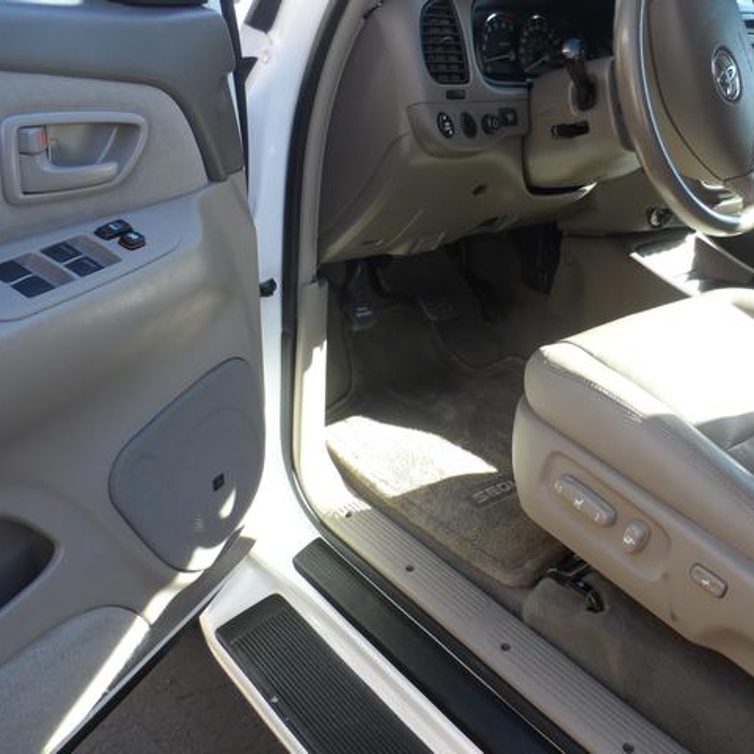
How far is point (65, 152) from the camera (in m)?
0.566
